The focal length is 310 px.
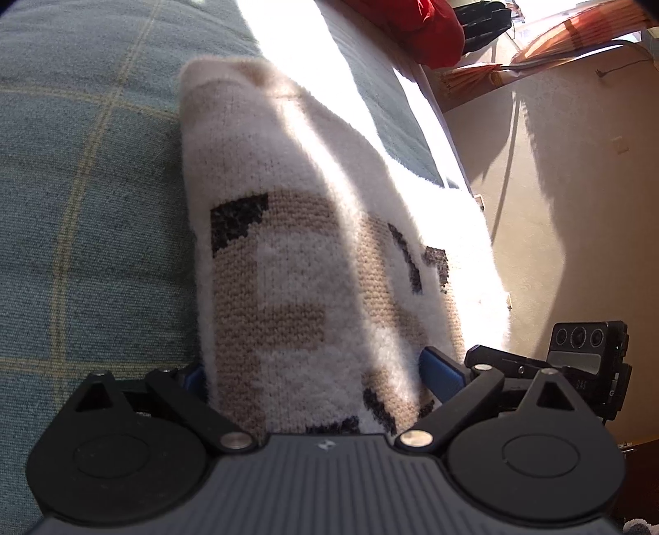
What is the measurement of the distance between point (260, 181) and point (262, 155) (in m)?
0.011

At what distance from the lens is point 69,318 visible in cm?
9.9

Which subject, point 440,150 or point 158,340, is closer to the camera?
point 158,340

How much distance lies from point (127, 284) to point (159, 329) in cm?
2.7

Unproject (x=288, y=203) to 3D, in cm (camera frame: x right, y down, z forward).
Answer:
(-1.4, -2.8, 11.2)

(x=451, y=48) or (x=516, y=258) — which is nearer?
(x=451, y=48)

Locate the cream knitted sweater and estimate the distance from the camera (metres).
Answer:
(297, 247), 0.110 metres

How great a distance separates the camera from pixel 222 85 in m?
0.117

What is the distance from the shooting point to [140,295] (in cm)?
12.9

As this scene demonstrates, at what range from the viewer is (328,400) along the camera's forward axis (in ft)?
0.334

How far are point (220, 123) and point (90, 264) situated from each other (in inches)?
3.46

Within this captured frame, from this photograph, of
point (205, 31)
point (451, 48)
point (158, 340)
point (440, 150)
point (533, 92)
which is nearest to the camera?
point (158, 340)

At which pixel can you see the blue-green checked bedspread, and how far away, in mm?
(82, 206), 113 mm

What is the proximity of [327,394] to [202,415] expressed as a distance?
47mm

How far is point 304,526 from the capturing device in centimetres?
3.8

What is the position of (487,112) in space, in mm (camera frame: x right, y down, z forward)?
(972, -1005, 1481)

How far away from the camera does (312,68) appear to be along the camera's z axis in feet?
0.986

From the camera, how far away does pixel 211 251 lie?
11.0cm

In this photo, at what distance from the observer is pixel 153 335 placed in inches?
5.08
